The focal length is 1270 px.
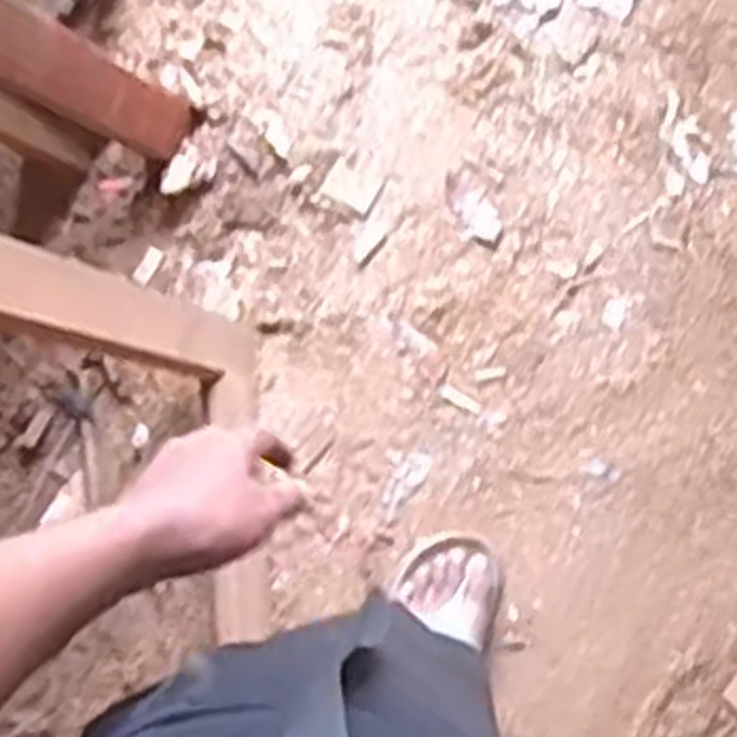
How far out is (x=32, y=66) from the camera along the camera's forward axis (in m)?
1.27

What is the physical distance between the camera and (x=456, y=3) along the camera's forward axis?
4.995ft

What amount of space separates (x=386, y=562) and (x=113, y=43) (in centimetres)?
69.7

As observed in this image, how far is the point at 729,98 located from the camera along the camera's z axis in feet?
4.75

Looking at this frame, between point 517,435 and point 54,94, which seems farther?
point 517,435

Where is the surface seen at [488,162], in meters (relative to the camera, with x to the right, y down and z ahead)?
(0.143, -0.246, 1.496)

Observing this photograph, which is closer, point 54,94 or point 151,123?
point 54,94

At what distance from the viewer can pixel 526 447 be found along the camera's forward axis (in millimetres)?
1456

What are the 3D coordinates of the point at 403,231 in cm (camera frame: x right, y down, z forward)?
(4.3, -16.2, 150.1)

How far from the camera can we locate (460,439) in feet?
4.80

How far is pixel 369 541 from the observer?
1.46 meters

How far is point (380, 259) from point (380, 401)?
0.17m

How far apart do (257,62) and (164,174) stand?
175mm

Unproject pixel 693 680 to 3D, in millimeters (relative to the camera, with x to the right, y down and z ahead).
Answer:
(359, 345, 1385)

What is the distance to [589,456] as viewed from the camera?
144.4 cm

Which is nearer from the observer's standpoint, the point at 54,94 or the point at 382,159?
the point at 54,94

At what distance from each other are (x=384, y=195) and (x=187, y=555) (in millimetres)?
905

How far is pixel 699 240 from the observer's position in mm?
1440

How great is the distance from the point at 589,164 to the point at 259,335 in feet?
1.43

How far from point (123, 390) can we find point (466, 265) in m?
0.42

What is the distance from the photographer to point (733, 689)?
1.38 m
